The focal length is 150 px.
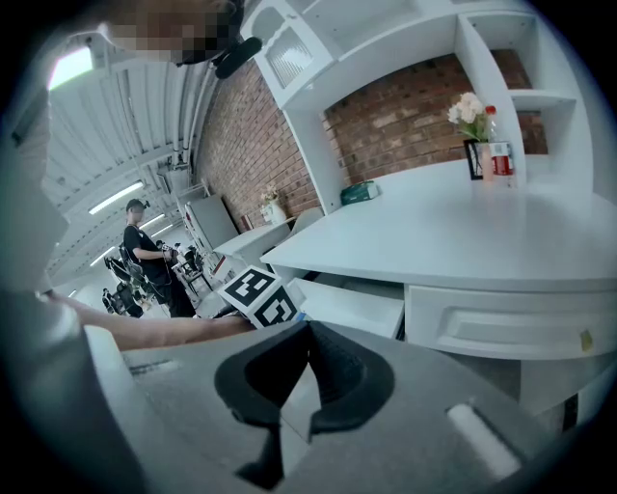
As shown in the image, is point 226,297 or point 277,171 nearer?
point 226,297

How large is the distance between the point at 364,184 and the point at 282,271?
1.679 ft

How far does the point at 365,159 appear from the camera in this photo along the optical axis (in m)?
0.686

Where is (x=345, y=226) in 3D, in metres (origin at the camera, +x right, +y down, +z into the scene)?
(0.109, -0.063, 0.405)

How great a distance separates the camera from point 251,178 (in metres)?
1.462

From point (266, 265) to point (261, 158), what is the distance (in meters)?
0.968

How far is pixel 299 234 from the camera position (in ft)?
1.708

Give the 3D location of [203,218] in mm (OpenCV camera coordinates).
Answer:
(-1660, -481, 2055)

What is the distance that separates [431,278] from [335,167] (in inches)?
28.91

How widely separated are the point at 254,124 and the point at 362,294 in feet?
4.979

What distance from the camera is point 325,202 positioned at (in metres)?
0.647

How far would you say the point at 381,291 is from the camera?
1.299ft

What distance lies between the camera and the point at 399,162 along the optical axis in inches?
23.02

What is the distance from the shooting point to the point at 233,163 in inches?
60.44

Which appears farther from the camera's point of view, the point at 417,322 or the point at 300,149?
the point at 300,149

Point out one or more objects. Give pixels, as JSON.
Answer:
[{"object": "red brick wall", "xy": [405, 106]}]

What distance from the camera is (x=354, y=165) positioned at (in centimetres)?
74.5

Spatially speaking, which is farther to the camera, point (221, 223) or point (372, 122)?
point (221, 223)
